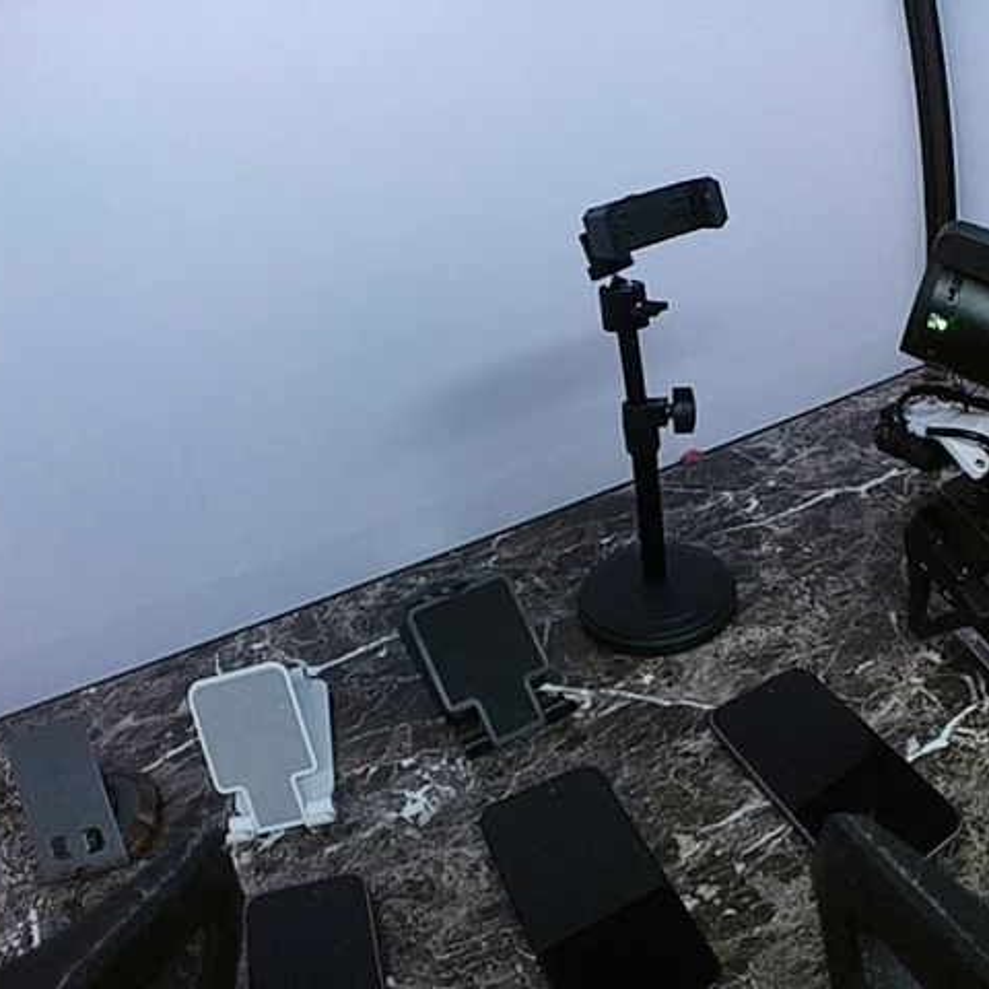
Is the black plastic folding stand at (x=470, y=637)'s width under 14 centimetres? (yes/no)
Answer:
yes
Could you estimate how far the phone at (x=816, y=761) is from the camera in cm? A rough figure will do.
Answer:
33 centimetres.
